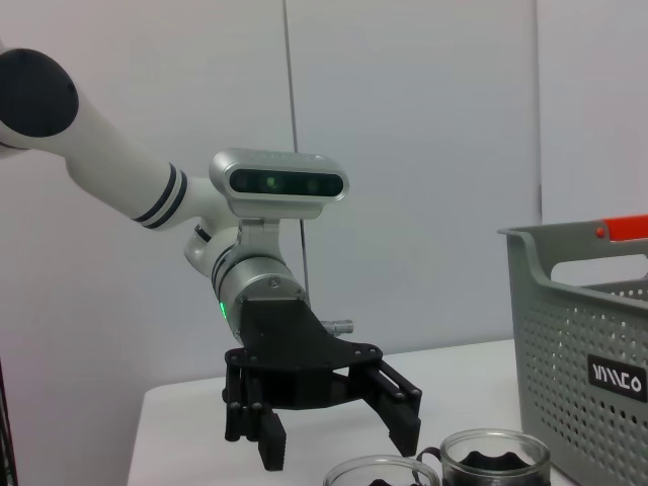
[request] quick q: the spot at pixel (454, 166) farther from cam than the spot at pixel (369, 453)? True or false?
[reply] True
[request] Which of the spot at pixel (212, 228) and the spot at pixel (216, 46) is at the front, depth-wise? Tell me briefly.
[reply] the spot at pixel (212, 228)
[request] Estimate depth: the spot at pixel (219, 398). (Unit: centimeters) Tell me briefly.
[reply] 77.8cm, roughly.
[request] What's the camera's distance to the spot at pixel (311, 294), in centimeters? Tell me briefly.
[reply] About 90.7cm.
[request] Estimate depth: the spot at pixel (39, 412). (Unit: centimeters) Tell me briefly.
[reply] 84.9cm.
